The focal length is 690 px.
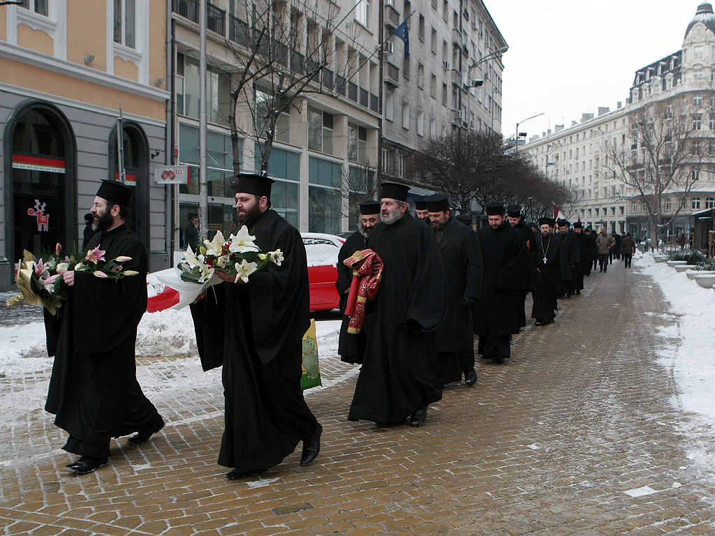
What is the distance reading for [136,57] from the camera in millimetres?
19734

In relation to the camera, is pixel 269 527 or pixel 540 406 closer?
pixel 269 527

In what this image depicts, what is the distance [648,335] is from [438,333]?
20.6ft

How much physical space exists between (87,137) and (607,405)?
50.4ft

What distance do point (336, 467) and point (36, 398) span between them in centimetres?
361

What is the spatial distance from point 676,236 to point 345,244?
73995 millimetres

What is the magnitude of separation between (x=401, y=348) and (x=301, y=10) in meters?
21.7

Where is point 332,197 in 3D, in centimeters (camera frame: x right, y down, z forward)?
(-112, -317, 3139)

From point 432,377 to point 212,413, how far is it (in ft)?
6.78

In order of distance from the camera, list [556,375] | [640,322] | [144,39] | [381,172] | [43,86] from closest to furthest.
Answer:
[556,375] < [640,322] < [43,86] < [144,39] < [381,172]

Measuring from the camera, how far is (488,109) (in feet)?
233

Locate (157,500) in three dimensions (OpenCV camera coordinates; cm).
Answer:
(-122, 142, 424)

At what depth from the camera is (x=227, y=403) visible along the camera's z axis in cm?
457

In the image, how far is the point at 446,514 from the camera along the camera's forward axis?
407 cm

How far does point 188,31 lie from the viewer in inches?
851

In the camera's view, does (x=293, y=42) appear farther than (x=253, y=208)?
Yes

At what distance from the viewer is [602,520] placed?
13.2ft

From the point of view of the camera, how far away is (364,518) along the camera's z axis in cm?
400

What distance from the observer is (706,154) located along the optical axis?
175 ft

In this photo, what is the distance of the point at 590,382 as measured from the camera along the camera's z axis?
8055 millimetres

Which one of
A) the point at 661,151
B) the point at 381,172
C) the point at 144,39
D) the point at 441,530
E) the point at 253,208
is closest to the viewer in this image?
the point at 441,530

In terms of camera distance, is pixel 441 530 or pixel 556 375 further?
pixel 556 375

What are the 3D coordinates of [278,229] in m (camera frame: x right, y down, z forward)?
(-0.54, -0.26, 4.70)
